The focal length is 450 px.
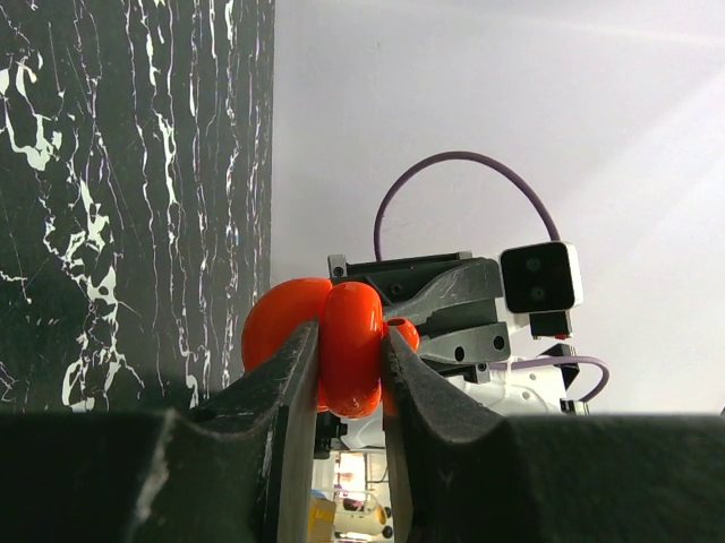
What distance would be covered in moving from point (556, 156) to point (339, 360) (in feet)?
2.324

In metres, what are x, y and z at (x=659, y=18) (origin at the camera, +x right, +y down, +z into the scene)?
(0.454, -0.381, 0.652)

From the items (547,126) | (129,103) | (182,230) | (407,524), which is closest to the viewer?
(407,524)

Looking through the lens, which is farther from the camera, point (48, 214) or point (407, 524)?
point (48, 214)

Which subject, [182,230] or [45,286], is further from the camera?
[182,230]

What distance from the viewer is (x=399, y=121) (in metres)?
0.710

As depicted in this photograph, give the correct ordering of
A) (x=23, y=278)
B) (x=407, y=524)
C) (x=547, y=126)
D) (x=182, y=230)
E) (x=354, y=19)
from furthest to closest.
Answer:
(x=547, y=126) > (x=354, y=19) > (x=182, y=230) > (x=23, y=278) > (x=407, y=524)

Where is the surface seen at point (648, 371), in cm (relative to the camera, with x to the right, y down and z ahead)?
(57.1, 18.9, 85.2)

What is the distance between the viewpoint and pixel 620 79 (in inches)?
26.74

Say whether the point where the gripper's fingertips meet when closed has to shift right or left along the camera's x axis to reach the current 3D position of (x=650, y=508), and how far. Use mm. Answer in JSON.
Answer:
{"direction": "right", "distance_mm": 22}

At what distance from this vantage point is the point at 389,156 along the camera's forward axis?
728mm

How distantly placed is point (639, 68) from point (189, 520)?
33.39 inches

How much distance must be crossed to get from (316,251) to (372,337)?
65.5 cm

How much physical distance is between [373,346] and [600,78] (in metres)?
0.735

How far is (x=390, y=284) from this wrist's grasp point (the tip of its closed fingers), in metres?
0.100

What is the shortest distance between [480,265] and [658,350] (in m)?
0.794

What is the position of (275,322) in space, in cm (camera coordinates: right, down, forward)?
(-2.7, 1.6, 15.0)

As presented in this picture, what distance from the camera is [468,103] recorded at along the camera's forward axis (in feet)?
2.290

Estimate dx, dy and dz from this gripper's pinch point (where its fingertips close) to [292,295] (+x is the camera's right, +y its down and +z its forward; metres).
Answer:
(-0.020, -0.012, 0.005)

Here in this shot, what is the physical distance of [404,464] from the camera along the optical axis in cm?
7.8

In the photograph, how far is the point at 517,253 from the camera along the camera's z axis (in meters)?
0.277

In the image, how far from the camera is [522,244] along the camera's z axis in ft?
2.535

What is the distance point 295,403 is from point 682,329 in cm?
96.5

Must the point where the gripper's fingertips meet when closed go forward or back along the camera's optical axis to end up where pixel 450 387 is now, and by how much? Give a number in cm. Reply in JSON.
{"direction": "back", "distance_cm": 6.0}

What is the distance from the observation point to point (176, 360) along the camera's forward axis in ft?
1.156

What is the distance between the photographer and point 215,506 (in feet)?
0.166

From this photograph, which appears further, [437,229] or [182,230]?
[437,229]
